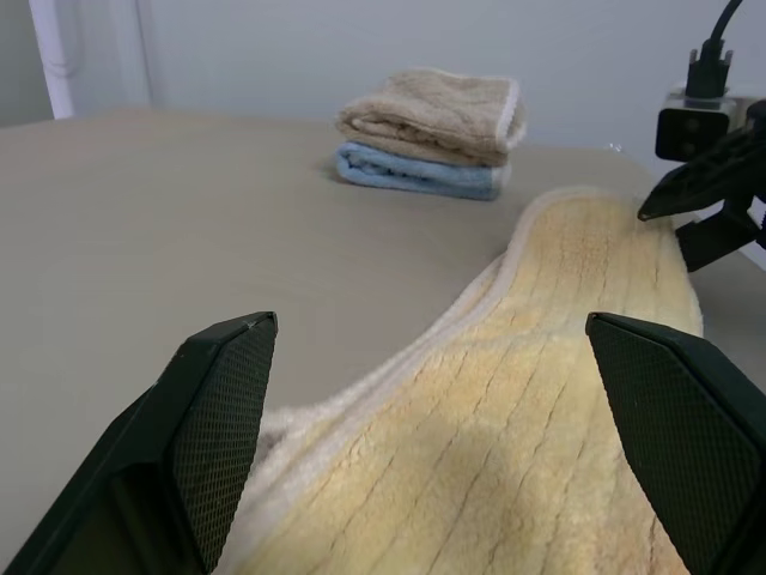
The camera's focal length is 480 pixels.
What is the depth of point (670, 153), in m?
0.292
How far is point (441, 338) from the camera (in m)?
0.208
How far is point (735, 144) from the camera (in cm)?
23.9
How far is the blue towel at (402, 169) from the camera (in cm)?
41.4
